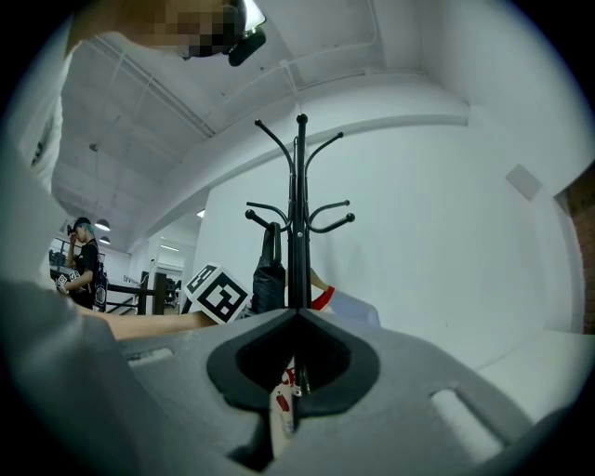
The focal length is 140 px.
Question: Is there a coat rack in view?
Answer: Yes.

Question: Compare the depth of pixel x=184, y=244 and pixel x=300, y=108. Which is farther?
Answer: Pixel x=184, y=244.

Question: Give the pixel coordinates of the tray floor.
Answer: This photo doesn't show any tray floor.

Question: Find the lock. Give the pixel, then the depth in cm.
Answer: I can't find the lock in this picture.

